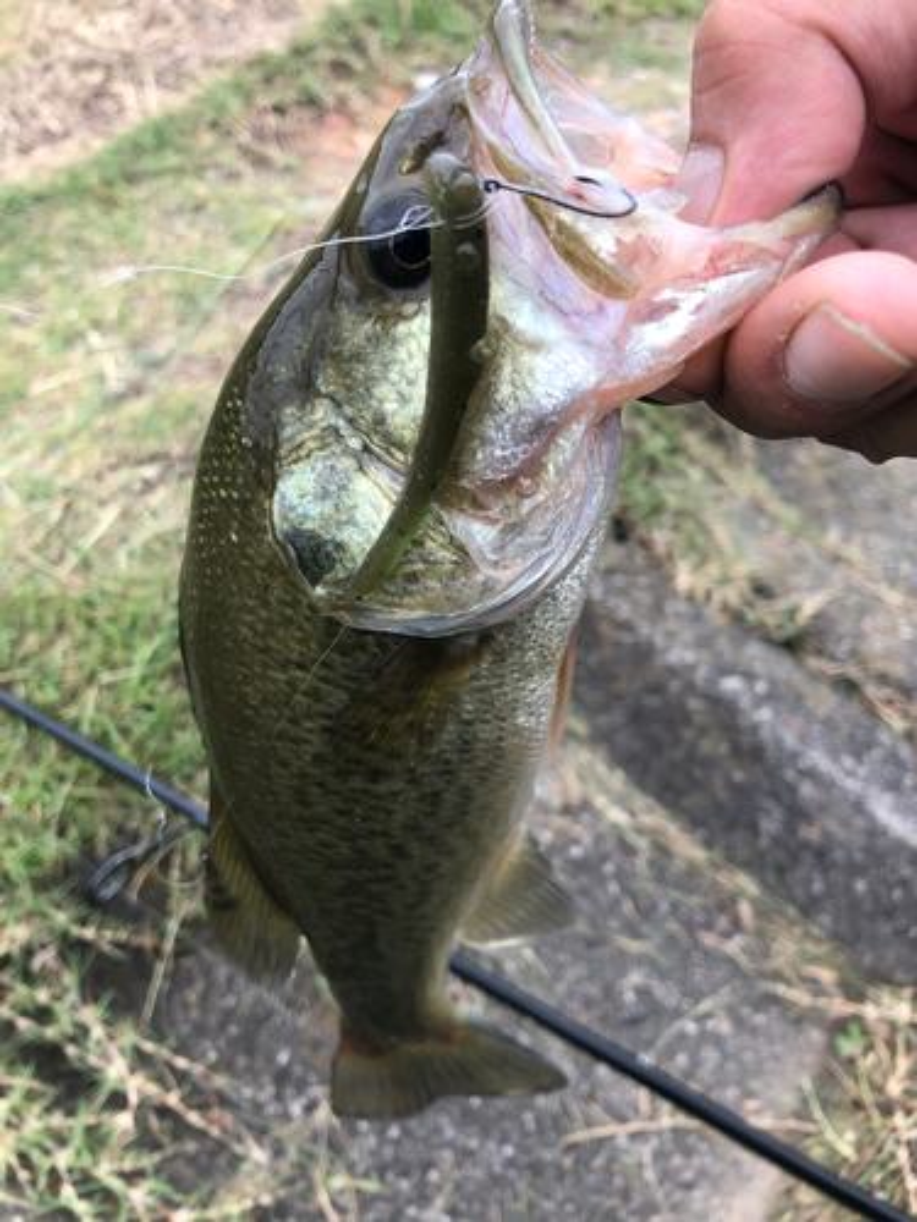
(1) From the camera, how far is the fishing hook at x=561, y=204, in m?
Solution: about 0.204 m
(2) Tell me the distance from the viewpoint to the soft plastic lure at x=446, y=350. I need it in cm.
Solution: about 18.4 cm
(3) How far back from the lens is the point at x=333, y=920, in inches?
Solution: about 11.8 in
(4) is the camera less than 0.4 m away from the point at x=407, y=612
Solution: yep
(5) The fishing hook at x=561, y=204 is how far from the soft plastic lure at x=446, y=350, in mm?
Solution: about 40 mm
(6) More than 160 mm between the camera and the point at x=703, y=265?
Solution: yep
